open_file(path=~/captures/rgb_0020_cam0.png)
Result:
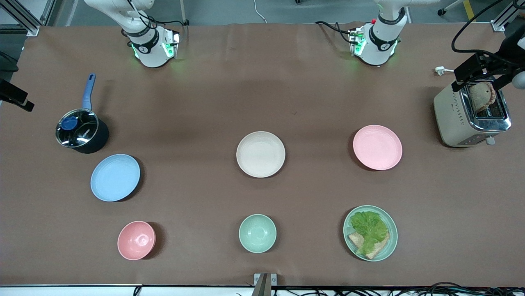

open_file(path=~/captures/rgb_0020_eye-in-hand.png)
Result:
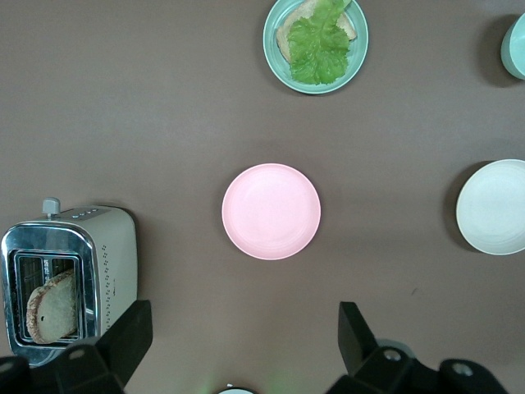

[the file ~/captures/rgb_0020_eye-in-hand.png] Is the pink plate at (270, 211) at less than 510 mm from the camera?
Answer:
no
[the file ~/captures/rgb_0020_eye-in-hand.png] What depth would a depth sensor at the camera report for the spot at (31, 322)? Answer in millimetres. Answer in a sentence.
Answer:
Measured from the camera, the spot at (31, 322) is 464 mm away.
